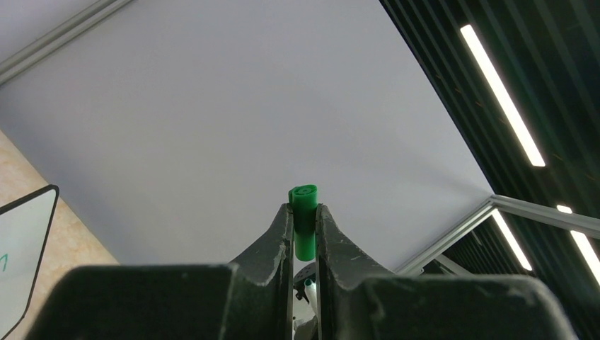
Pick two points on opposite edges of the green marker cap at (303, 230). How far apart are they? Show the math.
Real size ≈ 3.8 cm
Edge pixels: (303, 185), (303, 261)
Size in the image = 261 - 185 = 76 px
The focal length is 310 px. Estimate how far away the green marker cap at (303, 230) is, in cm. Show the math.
Distance = focal length · real size / size in the image = 310 · 3.8 / 76 = 15.5 cm
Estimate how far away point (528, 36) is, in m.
1.882
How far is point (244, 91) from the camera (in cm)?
79.9
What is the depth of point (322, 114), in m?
0.834
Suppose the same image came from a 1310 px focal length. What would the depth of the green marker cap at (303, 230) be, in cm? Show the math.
Distance = focal length · real size / size in the image = 1310 · 3.8 / 76 = 65.5 cm
